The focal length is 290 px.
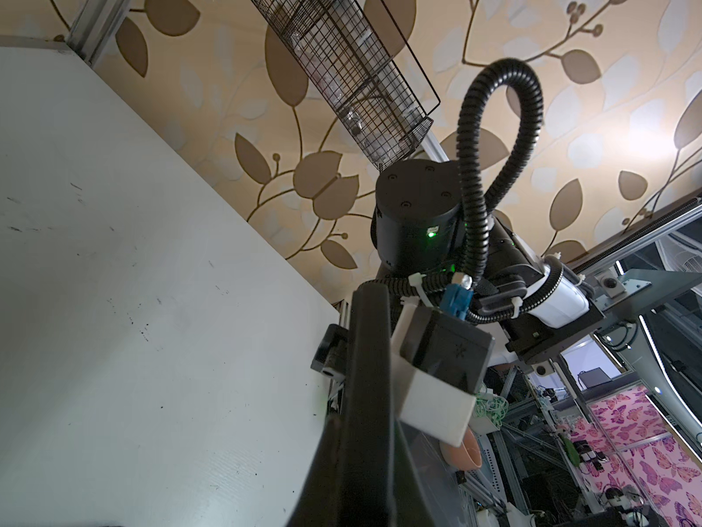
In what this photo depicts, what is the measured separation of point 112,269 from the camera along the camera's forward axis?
39.0cm

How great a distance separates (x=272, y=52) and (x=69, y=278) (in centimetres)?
48.4

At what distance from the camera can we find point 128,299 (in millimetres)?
386

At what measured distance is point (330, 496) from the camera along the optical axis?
0.061 m

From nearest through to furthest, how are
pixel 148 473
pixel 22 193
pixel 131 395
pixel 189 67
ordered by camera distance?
1. pixel 148 473
2. pixel 131 395
3. pixel 22 193
4. pixel 189 67

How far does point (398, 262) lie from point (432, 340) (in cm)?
10.1

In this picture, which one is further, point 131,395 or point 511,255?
point 131,395

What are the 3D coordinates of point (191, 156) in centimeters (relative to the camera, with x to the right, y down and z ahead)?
(-35.5, -22.5, 67.5)

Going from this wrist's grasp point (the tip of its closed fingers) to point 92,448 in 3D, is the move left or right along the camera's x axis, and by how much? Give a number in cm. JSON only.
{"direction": "left", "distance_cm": 24.9}

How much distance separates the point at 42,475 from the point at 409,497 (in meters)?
0.358

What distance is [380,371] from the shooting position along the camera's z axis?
71 mm

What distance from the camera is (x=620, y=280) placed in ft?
2.371

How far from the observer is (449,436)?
11.3 cm

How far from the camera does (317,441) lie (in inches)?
19.67

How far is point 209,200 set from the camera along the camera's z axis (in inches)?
23.95

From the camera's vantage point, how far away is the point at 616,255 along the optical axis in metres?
0.677

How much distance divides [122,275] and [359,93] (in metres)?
0.448

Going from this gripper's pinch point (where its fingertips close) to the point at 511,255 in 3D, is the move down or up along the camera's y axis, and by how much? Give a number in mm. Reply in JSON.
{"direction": "up", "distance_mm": 57}

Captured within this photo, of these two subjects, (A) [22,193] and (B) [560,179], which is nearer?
(A) [22,193]

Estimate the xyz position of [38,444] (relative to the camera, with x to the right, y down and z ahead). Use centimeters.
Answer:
(-27.0, 14.7, 26.6)

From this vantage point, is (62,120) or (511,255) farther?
(62,120)

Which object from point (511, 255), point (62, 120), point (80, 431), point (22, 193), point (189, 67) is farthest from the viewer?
point (189, 67)

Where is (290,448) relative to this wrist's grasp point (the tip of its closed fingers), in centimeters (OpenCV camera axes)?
(-9.4, 21.3, 35.9)

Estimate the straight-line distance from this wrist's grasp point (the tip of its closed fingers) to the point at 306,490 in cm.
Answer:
3.3

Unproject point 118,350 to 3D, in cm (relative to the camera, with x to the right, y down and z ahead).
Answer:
(-26.6, 9.4, 34.9)

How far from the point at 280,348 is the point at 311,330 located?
0.105 meters

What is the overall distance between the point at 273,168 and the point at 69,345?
472 millimetres
